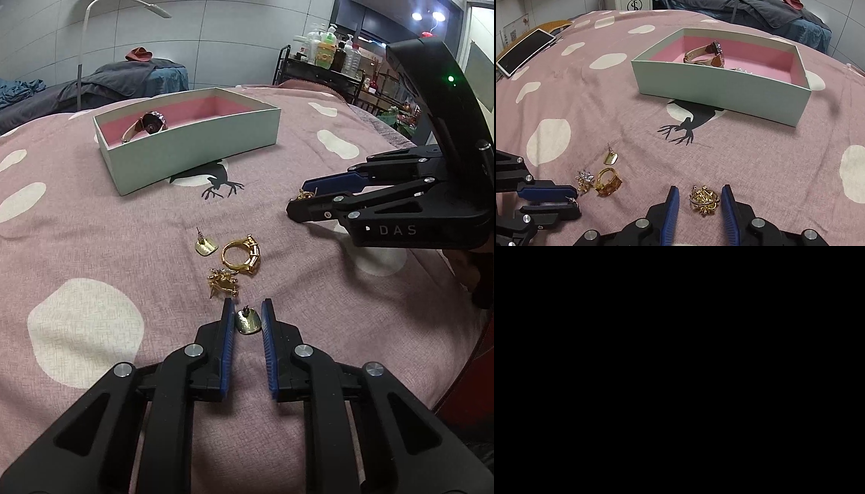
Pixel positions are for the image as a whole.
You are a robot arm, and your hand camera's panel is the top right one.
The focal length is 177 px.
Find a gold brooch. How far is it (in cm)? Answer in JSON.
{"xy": [704, 199], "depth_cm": 12.1}
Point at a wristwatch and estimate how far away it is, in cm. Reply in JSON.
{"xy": [706, 54], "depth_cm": 27.4}
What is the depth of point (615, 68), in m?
0.240
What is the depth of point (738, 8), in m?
0.688
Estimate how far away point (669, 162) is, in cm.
14.4
